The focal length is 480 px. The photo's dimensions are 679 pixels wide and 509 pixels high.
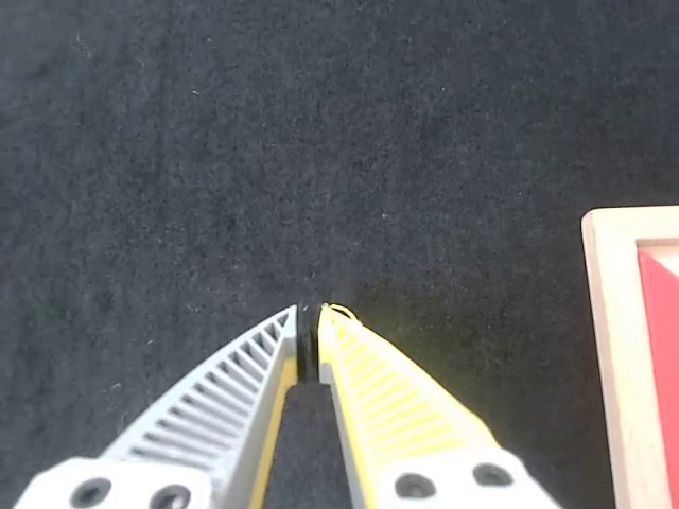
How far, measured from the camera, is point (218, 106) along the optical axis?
0.177 m

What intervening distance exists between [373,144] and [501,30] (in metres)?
0.061

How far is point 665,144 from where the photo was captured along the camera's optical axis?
15.2cm

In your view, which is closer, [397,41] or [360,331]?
[360,331]

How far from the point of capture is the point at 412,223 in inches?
6.11

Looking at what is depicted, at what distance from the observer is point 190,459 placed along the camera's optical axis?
0.080m

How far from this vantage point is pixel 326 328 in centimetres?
12.6

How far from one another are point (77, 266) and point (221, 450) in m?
0.112

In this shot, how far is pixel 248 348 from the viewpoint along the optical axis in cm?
11.5

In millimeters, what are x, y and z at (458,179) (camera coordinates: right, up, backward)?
(43, 22, -157)

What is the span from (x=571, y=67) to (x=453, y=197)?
0.200ft

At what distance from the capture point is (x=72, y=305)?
163 millimetres

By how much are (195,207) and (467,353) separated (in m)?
0.101

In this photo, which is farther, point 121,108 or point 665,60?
point 121,108

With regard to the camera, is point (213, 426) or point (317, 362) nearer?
point (213, 426)

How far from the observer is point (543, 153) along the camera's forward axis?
0.512 feet

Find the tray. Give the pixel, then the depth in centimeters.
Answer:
(610, 351), 13.1 centimeters

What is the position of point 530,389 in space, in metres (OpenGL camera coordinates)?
(0.057, -0.040, -0.137)
